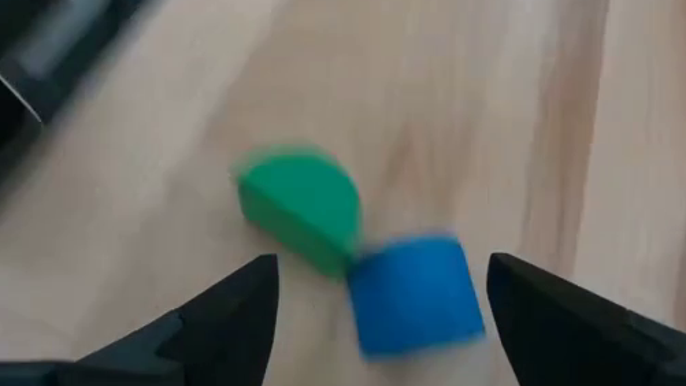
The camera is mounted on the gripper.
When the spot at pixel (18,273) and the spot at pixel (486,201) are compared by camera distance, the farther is the spot at pixel (486,201).
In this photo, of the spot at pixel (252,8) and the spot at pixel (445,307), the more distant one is the spot at pixel (252,8).
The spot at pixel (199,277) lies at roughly 13.7 cm from the camera.
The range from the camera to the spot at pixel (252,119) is 16.3 cm.
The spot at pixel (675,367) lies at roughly 5.6 cm from the camera.
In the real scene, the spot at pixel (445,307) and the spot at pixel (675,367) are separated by 6.8 cm, point to point.
